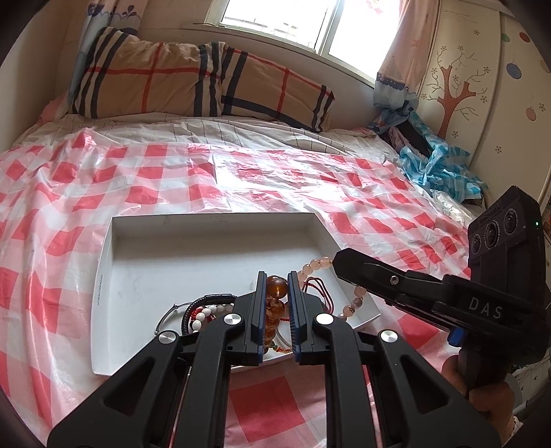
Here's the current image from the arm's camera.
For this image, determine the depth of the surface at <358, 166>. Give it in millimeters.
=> 697
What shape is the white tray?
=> Roughly rectangular
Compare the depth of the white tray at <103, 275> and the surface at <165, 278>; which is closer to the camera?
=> white tray at <103, 275>
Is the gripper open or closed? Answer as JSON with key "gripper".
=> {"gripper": "open"}
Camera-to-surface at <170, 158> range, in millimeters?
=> 446
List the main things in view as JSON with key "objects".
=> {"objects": ["white tray", "bracelets", "checked bedspread", "plaid pillows", "curtains", "window", "black gripper"]}
